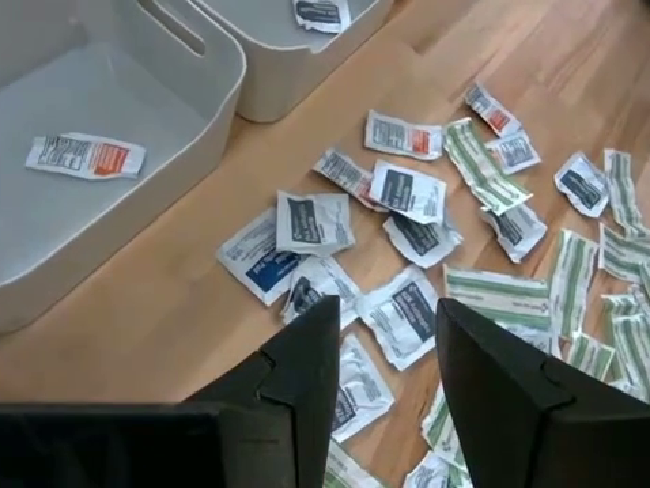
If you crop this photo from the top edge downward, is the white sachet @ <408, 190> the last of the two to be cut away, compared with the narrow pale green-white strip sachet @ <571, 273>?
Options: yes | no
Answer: no
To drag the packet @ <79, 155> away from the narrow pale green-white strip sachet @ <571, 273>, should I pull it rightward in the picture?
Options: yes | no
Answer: no
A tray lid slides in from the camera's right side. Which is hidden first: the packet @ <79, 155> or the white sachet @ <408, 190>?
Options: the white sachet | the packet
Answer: the white sachet
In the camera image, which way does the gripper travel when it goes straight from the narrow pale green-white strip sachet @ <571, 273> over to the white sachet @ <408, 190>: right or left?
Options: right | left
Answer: left
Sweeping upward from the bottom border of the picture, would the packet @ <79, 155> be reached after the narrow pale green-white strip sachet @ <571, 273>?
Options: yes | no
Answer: yes
